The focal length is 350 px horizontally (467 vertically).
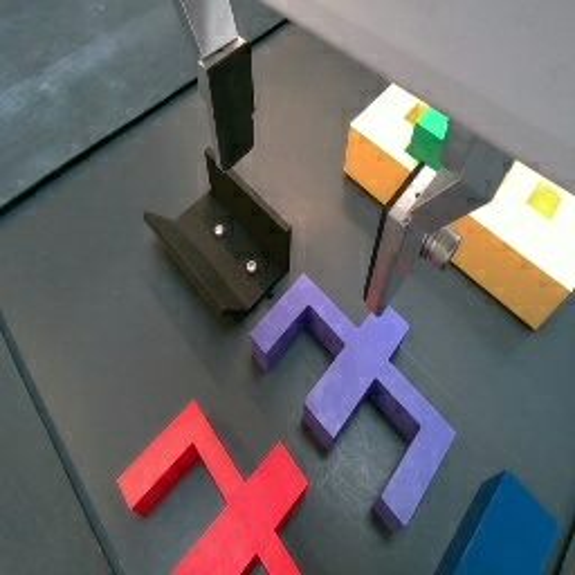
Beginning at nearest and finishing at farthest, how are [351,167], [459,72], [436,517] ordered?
1. [459,72]
2. [436,517]
3. [351,167]

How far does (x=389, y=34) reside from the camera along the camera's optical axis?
0.215ft

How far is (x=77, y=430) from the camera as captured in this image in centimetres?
29.1

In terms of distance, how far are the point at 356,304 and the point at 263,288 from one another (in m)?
0.090

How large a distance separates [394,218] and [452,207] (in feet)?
0.056

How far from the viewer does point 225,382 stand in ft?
1.009

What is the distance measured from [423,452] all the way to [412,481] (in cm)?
1.9

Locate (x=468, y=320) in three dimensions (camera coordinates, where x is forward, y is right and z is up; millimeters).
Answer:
(333, 179, -24)

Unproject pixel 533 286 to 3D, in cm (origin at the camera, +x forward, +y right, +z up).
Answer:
(30.3, 22.1, 0.1)

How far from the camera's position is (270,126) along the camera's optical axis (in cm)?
45.5

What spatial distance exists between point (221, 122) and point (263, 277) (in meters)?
0.189

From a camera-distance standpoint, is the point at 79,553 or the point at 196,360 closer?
the point at 79,553

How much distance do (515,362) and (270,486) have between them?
0.776 ft

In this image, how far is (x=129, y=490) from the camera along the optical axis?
243 millimetres

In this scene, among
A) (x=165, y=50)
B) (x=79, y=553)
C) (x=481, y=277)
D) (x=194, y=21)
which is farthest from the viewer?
(x=165, y=50)

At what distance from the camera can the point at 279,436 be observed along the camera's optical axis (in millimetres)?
288

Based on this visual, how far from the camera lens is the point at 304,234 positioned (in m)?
0.379

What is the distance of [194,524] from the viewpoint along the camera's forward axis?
0.261 meters

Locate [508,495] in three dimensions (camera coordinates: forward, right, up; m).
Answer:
(0.235, 0.154, -0.106)

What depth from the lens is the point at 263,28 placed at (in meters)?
0.545

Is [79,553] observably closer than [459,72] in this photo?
No

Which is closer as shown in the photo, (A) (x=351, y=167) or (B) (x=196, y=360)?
(B) (x=196, y=360)

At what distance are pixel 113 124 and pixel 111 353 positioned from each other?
243 millimetres
